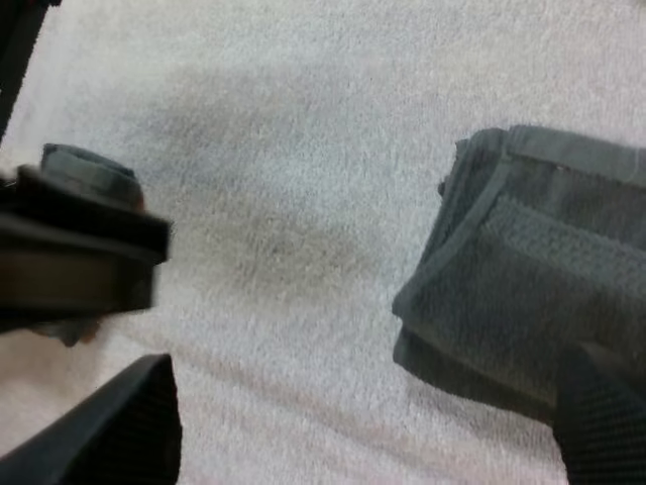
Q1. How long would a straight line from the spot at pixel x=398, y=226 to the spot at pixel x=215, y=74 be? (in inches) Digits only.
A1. 8.9

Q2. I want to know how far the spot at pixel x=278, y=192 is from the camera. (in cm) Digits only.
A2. 45.2

